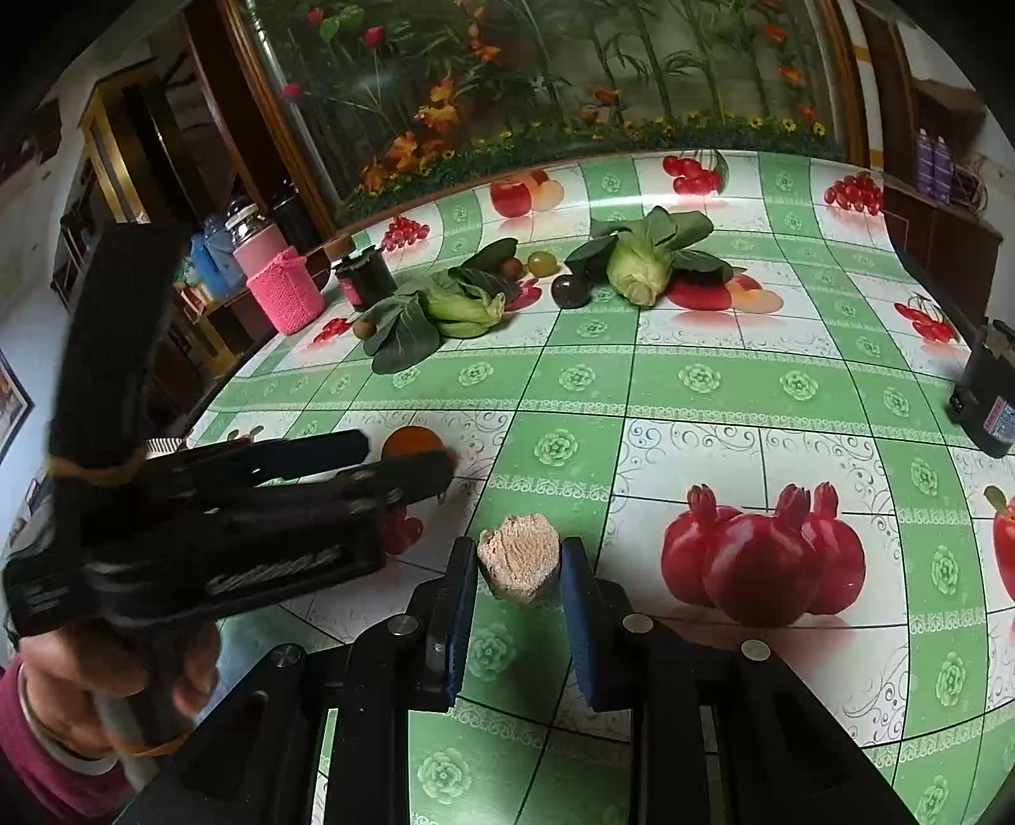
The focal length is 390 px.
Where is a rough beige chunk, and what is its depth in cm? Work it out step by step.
Pixel: (519, 554)
Opposite edges: (518, 516), (518, 602)
Size in the image = 602 - 516 = 86 px
True size: about 2.6 cm
Depth = focal length * true size / size in the image = 390 * 2.6 / 86 = 11.8 cm
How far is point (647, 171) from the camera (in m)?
0.317
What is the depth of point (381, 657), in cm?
6.7
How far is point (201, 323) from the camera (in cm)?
155.0
